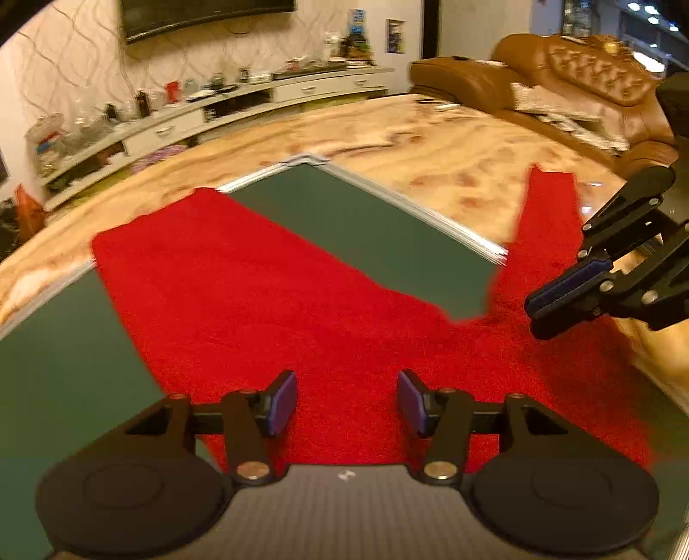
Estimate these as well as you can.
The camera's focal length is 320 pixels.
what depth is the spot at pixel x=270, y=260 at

25.3 cm.

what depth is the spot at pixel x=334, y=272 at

24.3 cm.

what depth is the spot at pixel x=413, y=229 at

28.6 cm.

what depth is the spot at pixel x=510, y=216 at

32.5 cm.

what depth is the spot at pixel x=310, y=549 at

3.9 cm.

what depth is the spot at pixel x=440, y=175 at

38.8 cm.

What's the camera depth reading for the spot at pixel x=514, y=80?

120.8 cm.

